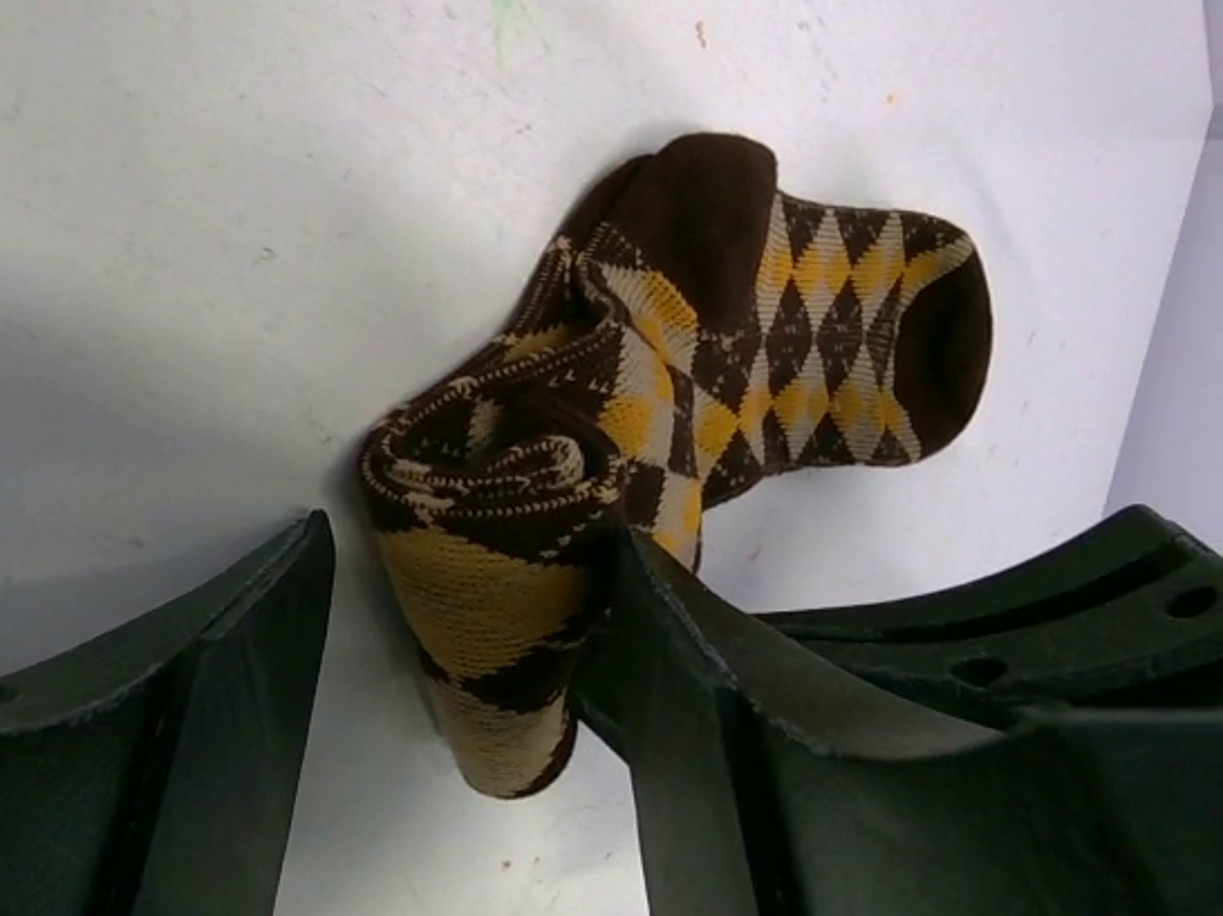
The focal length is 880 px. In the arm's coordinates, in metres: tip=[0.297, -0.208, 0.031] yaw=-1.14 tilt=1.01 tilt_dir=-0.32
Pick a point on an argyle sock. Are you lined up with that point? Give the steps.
Argyle sock: pixel (717, 332)
Where the gripper would land if it went straight down: (468, 542)
Gap right in the picture: about 0.084 m
Gap up in the picture: about 0.031 m
Picture right, in the arm's axes = (cos(yaw), sin(yaw)) = (cos(-1.14), sin(-1.14)) = (0.418, -0.909)
Picture up, in the arm's axes = (-sin(yaw), cos(yaw)) = (0.909, 0.418)
Move = gap right * picture right + gap up * picture up = 0.084 * (0.418, -0.909) + 0.031 * (0.909, 0.418) = (0.063, -0.063) m
Target = tip + move = (0.297, -0.208) + (0.063, -0.063) = (0.360, -0.271) m
Length of the move = sqrt(0.063^2 + (-0.063)^2) = 0.089 m
Lined up (within 0.02 m)? 0.089 >= 0.02, so no
